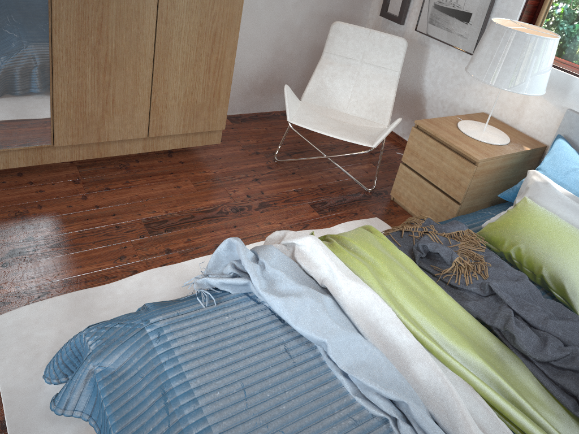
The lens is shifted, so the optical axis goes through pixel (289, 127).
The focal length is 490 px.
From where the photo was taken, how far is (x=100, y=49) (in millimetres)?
2190

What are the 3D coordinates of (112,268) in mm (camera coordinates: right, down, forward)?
(-711, 566, 1986)

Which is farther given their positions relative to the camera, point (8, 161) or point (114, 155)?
point (114, 155)

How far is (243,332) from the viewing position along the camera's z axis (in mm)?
1451

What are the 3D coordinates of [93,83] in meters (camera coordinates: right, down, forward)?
(-0.89, -0.20, 2.25)

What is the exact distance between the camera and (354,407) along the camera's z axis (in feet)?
4.25

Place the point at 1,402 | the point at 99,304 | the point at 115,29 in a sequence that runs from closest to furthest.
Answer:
the point at 1,402 → the point at 99,304 → the point at 115,29

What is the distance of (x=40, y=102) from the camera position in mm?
2172

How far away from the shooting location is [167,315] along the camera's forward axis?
57.5 inches

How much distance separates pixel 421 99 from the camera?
3408mm

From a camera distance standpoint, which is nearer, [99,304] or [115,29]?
[99,304]

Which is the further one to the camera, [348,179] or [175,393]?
[348,179]

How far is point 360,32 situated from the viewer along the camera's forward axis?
3.16 meters

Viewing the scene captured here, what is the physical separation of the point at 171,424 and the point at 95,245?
106 centimetres

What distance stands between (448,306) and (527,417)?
0.39 metres

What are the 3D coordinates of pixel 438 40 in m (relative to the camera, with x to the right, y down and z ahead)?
(0.97, -0.56, 3.21)

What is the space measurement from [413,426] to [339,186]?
1683mm

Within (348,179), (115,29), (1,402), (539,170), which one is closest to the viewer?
(1,402)

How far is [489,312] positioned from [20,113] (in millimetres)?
2015

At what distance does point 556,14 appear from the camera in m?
2.74

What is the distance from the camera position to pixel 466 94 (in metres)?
3.11

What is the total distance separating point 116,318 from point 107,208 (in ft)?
2.91

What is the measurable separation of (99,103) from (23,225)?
62 centimetres
